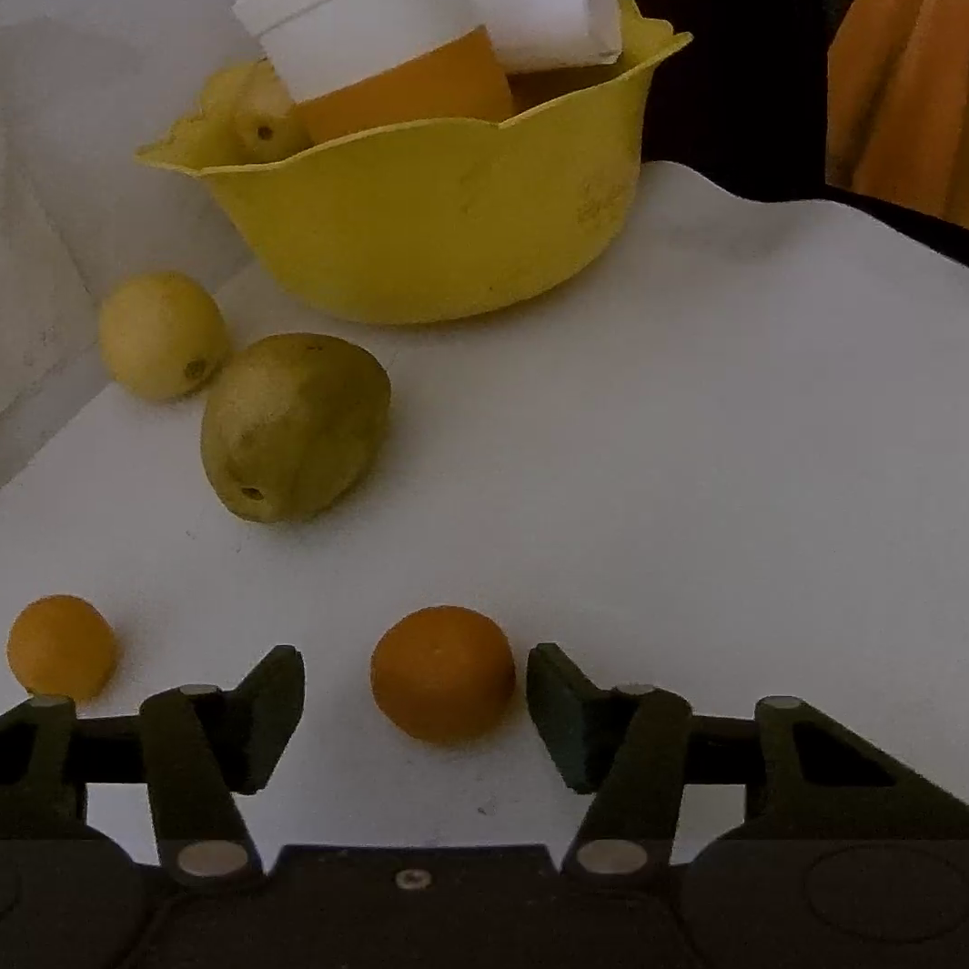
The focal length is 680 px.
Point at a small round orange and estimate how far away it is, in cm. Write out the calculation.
Pixel: (443, 674)
Opposite edges: (371, 679), (514, 671)
Span in the image = sqrt((514 - 371)^2 + (679 - 671)^2) = 143 px
Actual span ≈ 3.3 cm
Distance = focal length * actual span / span in the image = 680 * 3.3 / 143 = 15.7 cm
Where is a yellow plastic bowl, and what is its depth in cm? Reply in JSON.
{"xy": [439, 218], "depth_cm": 20.2}
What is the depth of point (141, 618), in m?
0.21
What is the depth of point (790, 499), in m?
0.18
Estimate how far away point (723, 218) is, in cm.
27.3
